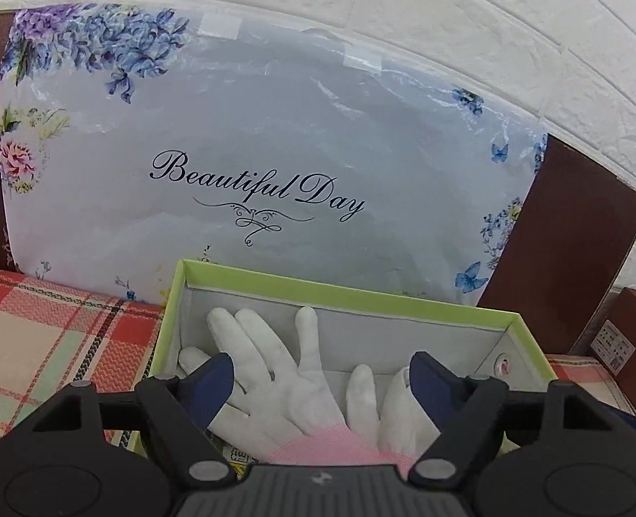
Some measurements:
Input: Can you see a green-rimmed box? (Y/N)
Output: Y
